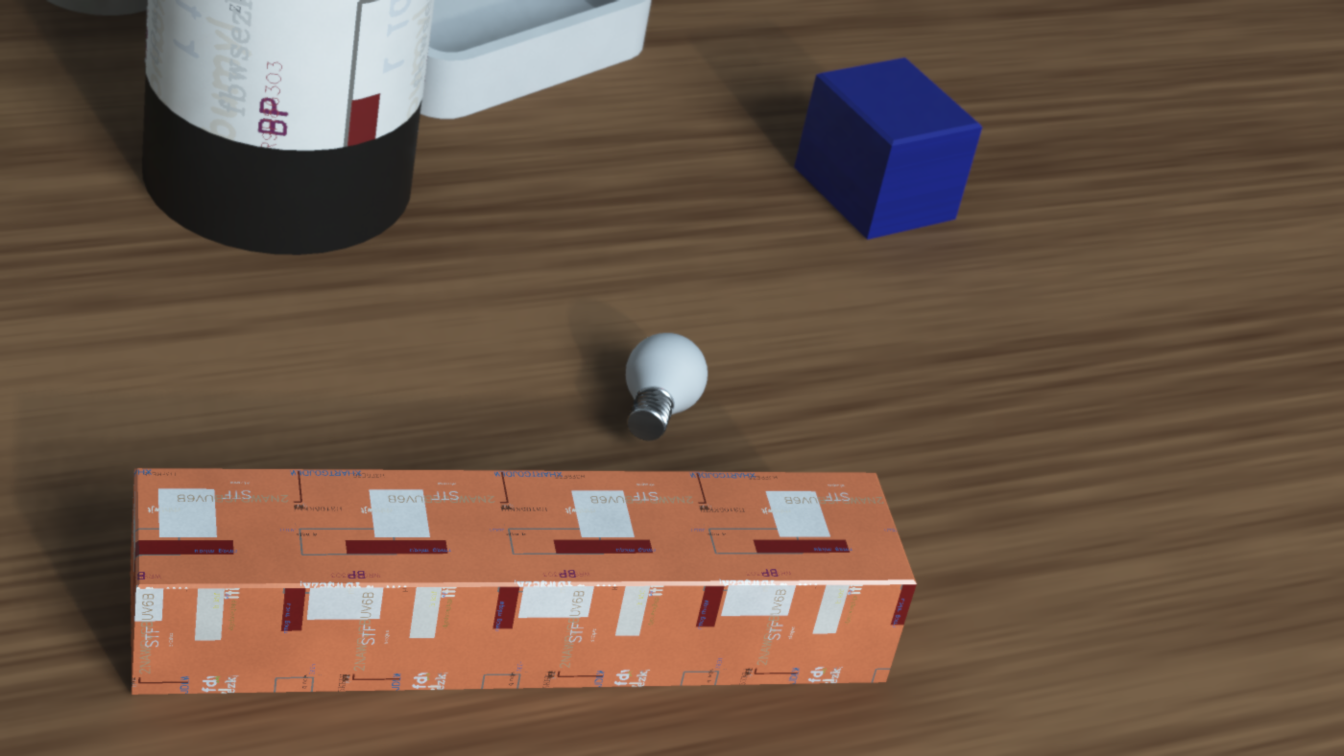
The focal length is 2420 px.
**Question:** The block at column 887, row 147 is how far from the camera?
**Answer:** approximately 80.2 cm

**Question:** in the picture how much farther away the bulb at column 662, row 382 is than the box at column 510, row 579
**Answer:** approximately 10.5 cm

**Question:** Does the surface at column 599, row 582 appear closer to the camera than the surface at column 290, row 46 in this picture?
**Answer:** yes

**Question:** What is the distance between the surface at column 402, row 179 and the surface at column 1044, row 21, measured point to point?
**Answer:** approximately 31.3 cm

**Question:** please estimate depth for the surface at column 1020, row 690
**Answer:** approximately 66.4 cm

